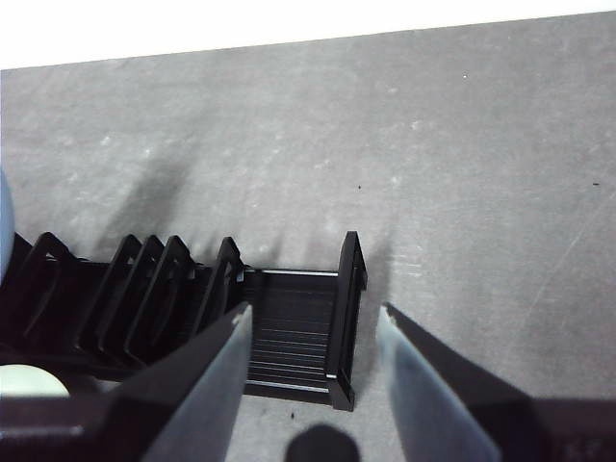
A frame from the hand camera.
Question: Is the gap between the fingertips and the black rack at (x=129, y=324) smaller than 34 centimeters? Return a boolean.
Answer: true

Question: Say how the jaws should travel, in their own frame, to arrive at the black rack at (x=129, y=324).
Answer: left 15.0 centimeters; down 12.7 centimeters; forward 18.6 centimeters

